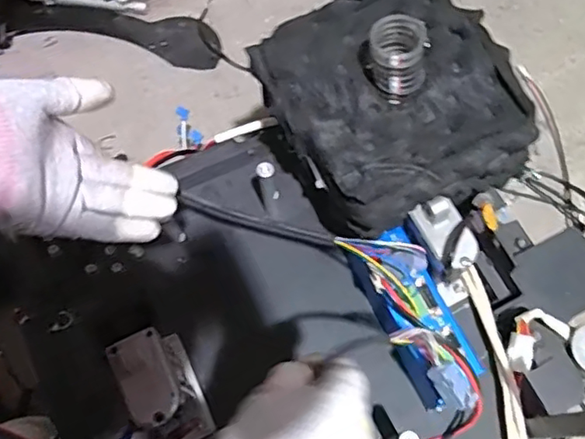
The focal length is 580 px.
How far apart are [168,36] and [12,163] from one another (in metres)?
0.632

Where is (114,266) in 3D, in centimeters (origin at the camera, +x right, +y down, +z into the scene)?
(-17.7, 4.7, 59.7)

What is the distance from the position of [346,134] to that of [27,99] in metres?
0.239

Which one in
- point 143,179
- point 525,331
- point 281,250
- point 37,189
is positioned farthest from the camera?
point 281,250

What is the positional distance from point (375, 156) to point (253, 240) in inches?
7.36

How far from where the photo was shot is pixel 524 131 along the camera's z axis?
479mm

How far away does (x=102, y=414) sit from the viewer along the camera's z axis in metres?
0.637

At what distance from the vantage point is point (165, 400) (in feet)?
1.462

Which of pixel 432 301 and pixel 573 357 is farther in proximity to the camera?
pixel 573 357

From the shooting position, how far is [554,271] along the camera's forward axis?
1.956 ft

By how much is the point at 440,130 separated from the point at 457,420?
268mm

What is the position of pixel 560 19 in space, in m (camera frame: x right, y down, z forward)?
(0.437, -0.328, 0.903)

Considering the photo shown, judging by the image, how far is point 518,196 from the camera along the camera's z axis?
30.87 inches

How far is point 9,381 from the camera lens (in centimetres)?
71.8

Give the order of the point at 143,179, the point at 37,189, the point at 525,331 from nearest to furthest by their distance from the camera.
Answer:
the point at 37,189
the point at 143,179
the point at 525,331

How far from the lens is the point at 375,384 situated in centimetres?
55.1

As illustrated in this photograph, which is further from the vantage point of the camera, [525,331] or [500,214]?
[500,214]

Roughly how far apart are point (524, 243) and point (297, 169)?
26.6 cm

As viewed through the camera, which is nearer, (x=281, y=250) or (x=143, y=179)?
(x=143, y=179)

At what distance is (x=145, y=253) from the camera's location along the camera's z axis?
1.974ft

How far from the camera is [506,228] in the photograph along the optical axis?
633 millimetres

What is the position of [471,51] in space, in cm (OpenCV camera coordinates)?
(16.0, -15.0, 50.1)
